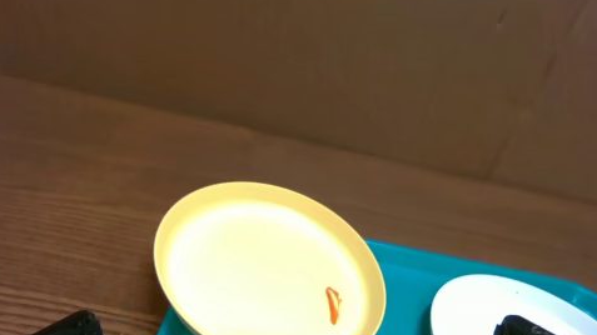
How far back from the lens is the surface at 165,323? It's about 26.1 centimeters away.
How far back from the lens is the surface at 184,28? It's about 55.7 centimeters away.
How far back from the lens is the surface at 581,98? It's about 57.6 centimeters away.
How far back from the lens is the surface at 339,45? It's about 55.6 centimeters away.
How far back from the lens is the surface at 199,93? It's about 60.0 centimeters away.
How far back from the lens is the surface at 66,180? It's about 39.9 centimeters away.
